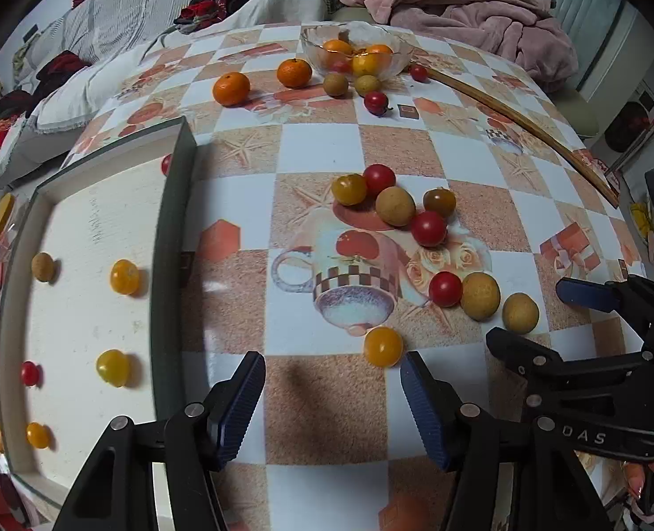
**Please report the distance between the lens and point [142, 101]. Use a full sentence.**
The distance from the camera to point [142, 101] is 25.7 centimeters.

**Please report the distance between the lens and point [393, 265]. Use a full sentence.**
The distance from the camera to point [393, 265] is 16.3 centimeters.

**Please report the distance between the lens and point [346, 411]. Use a full sentence.**
The distance from the camera to point [346, 411] is 12.8 centimeters.

**Please report the distance between the lens and point [445, 141]. Use a full sentence.**
The distance from the camera to point [445, 141] is 21.7 centimeters.

**Please report the distance between the lens and point [341, 332]. Use a full sentence.**
The distance from the camera to point [341, 332] is 14.6 centimeters.

**Please report the distance between the lens and point [384, 256]. Use a full sentence.**
The distance from the camera to point [384, 256] is 16.6 centimeters.

**Find the distance between point [463, 211] and the camera. Use a full sentence.**
From the look of it, point [463, 211] is 18.4 centimeters from the camera.

